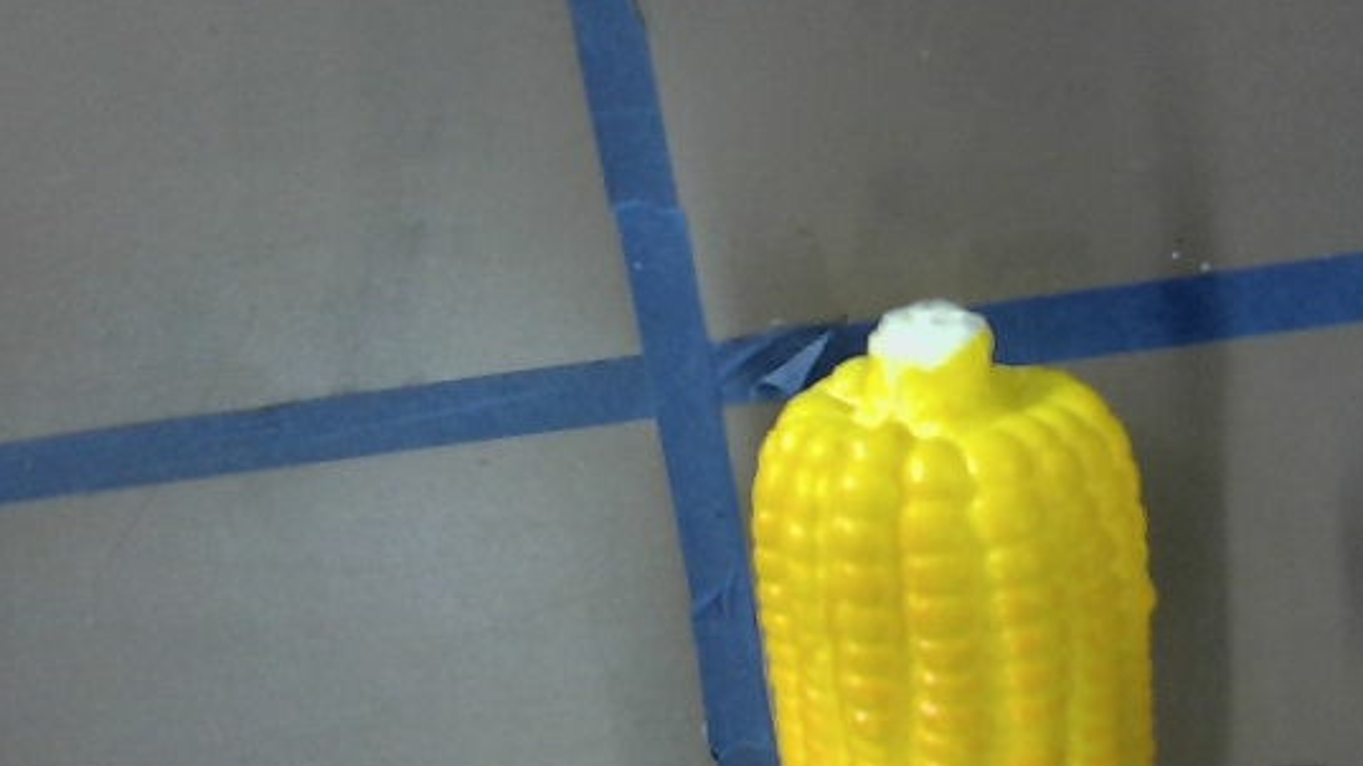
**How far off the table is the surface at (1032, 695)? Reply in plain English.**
Measured up from the table, the surface at (1032, 695) is at 4.7 centimetres.

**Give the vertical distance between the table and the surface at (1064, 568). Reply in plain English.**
Measured up from the table, the surface at (1064, 568) is at 4.4 centimetres.

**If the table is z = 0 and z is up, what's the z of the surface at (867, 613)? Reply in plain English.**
Relative to the table, the height of the surface at (867, 613) is 4.5 centimetres.

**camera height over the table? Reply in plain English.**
The lens's height over the table is 16.5 centimetres.

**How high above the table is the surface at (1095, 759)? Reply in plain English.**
The surface at (1095, 759) is 4.4 centimetres above the table.

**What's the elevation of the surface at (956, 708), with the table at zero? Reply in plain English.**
Measured up from the table, the surface at (956, 708) is at 4.7 centimetres.

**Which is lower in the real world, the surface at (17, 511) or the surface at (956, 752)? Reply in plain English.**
Of the surface at (17, 511) and the surface at (956, 752), the surface at (17, 511) is lower.

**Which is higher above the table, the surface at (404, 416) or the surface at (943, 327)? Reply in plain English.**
Of the surface at (404, 416) and the surface at (943, 327), the surface at (943, 327) is higher.

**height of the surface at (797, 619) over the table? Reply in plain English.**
The surface at (797, 619) is 3.8 centimetres above the table.

